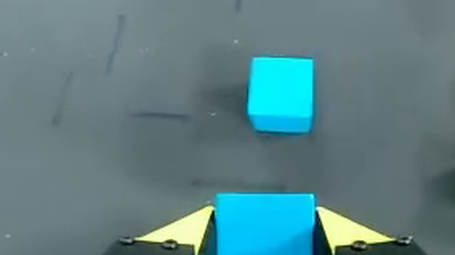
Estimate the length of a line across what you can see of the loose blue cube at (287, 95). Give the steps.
Actual size ~ 3.2 cm
Edges: (247, 95), (314, 95)
Size in the image = 314 - 247 = 67 px
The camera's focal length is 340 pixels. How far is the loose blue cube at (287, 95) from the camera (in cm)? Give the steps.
Depth = focal length * actual size / size in the image = 340 * 3.2 / 67 = 16.2 cm
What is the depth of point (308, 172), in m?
0.173
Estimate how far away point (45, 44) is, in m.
0.221
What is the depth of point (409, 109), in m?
0.181
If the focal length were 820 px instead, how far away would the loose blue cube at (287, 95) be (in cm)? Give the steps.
Depth = focal length * actual size / size in the image = 820 * 3.2 / 67 = 39.2 cm
